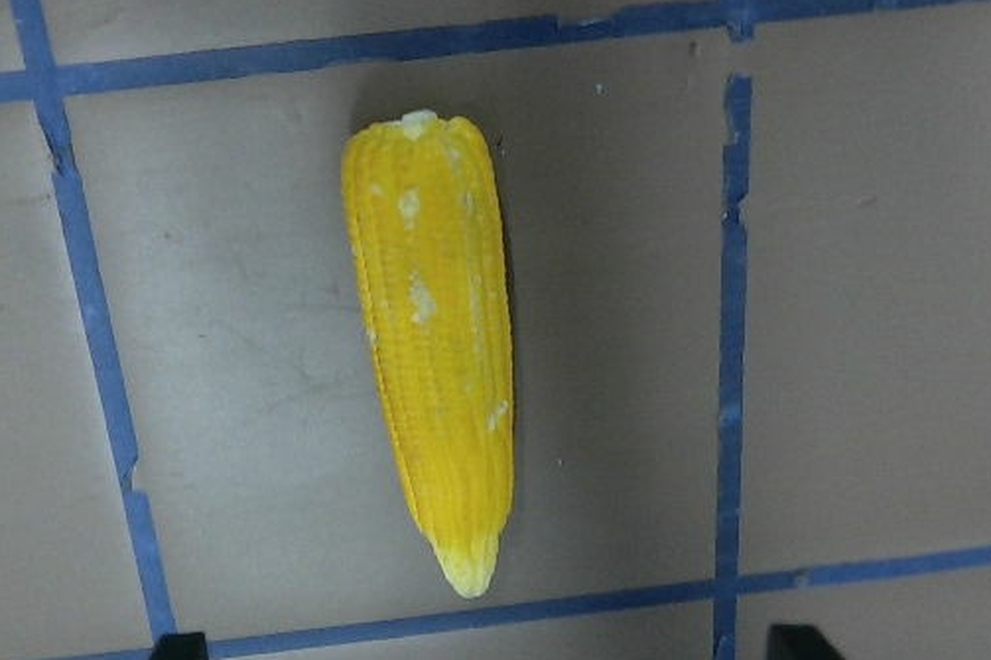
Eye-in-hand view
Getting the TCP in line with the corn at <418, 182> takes 1.0 cm to the left and 8.7 cm up.
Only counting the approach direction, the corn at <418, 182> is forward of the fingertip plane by 12.8 cm.
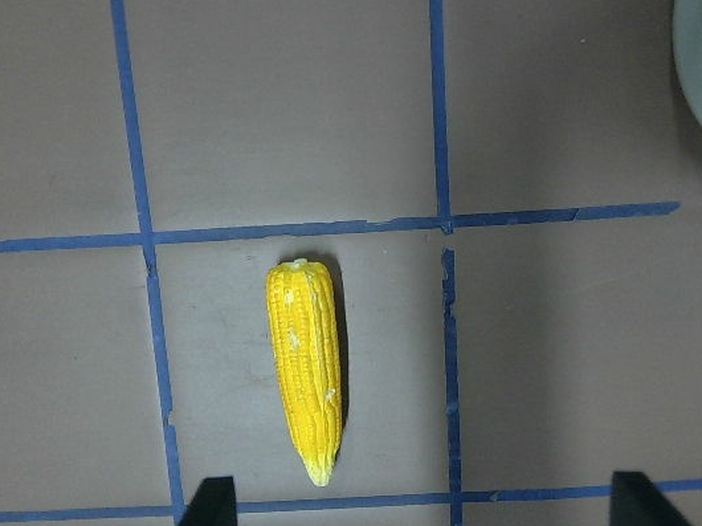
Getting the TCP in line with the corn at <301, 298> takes 6.4 cm to the left and 0.4 cm up.
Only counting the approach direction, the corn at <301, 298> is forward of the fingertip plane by 29.2 cm.
